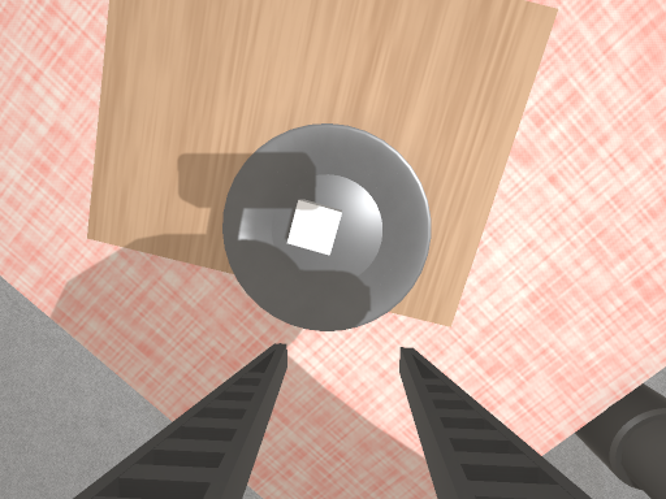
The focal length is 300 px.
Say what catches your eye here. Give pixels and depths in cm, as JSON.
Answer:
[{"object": "plate", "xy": [363, 241], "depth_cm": 26.8}, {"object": "block", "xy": [314, 226], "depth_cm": 23.2}]

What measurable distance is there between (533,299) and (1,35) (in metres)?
0.521

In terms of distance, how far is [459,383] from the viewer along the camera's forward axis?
0.297 metres

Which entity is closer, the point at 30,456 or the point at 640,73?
the point at 640,73

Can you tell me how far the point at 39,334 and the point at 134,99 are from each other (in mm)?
1395

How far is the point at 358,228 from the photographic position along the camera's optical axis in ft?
0.873

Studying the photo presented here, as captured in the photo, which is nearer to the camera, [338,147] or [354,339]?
[338,147]

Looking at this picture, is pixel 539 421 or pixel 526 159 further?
pixel 539 421

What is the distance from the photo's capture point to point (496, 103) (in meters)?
0.248

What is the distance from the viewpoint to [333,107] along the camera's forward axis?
0.830 ft

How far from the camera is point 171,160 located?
26.5 centimetres

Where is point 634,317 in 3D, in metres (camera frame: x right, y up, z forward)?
(0.280, -0.064, 0.279)

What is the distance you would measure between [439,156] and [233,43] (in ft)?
0.640

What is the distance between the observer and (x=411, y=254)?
10.11 inches

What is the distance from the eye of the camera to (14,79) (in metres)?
0.260

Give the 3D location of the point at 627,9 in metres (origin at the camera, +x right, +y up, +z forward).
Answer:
(0.232, 0.189, 0.236)

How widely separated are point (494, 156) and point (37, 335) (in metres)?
1.622

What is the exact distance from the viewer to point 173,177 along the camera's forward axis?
268mm
